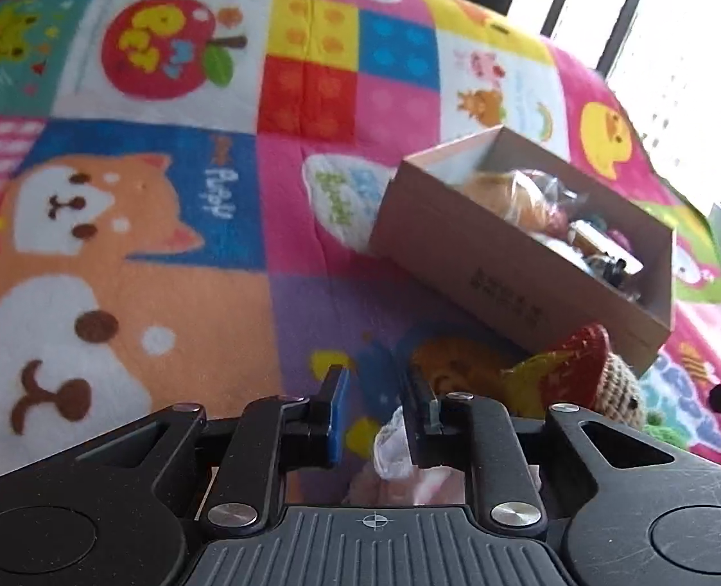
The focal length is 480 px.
Query: What's the z-distance of the spot at (390,169) from the camera (cm)? No need to be exact.
Result: 44 cm
Query: Need depth of the spot at (191,165) from the camera. (in cm) No need to be exact.
Result: 34 cm
Query: Along the viewing direction, how far away is the spot at (60,464) (cm)? No need to be exact.
Result: 7 cm
Query: How far is the spot at (645,130) from me, looking through this camera (cm)? No need to be exact.
Result: 230 cm
Query: Is the spot at (647,117) less than 110 cm away from where the picture was taken?
Result: no
Query: For this image, determine the depth of the spot at (498,282). (in cm) No need to be exact.
Result: 28 cm
Query: Estimate the camera's range to the spot at (36,421). (in cm) No need to be exact.
Result: 16 cm
Query: how far is the spot at (60,464) from the spot at (390,169) in real life
(in cm) No need to be exact.
Result: 40 cm
